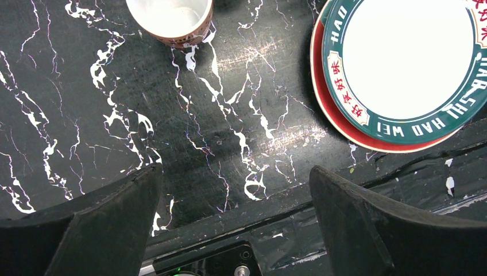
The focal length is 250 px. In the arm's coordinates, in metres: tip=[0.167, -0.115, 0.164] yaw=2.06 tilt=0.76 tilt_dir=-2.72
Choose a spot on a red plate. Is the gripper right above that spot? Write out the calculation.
Red plate: at (379, 146)
Spot straight below the gripper: (228, 140)
Offset right in the image ≈ 0.174 m
Offset up in the image ≈ -0.003 m
Image right, in the arm's axes = (cos(yaw), sin(yaw)) = (cos(2.06), sin(2.06)) = (-0.470, 0.883)
Image up, in the arm's axes = (-sin(yaw), cos(yaw)) = (-0.883, -0.470)
Move = offset right × image right + offset up × image up = 0.174 × (-0.470, 0.883) + (-0.003) × (-0.883, -0.470) = (-0.079, 0.155) m
Target = tip + move = (0.167, -0.115) + (-0.079, 0.155) = (0.088, 0.040) m
Length of the move = √((-0.079)² + 0.155²) = 0.174 m
Lined up (within 0.02 m)? 0.174 ≥ 0.02, so no
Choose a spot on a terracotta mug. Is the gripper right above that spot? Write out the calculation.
Terracotta mug: at (174, 20)
Spot straight below the gripper: (228, 140)
Offset right in the image ≈ -0.045 m
Offset up in the image ≈ 0.108 m
Image right, in the arm's axes = (cos(yaw), sin(yaw)) = (cos(2.06), sin(2.06)) = (-0.470, 0.883)
Image up, in the arm's axes = (-sin(yaw), cos(yaw)) = (-0.883, -0.470)
Move = offset right × image right + offset up × image up = -0.045 × (-0.470, 0.883) + 0.108 × (-0.883, -0.470) = (-0.074, -0.090) m
Target = tip + move = (0.167, -0.115) + (-0.074, -0.090) = (0.093, -0.205) m
Length of the move = √((-0.074)² + (-0.090)²) = 0.117 m
Lined up (within 0.02 m)? 0.117 ≥ 0.02, so no
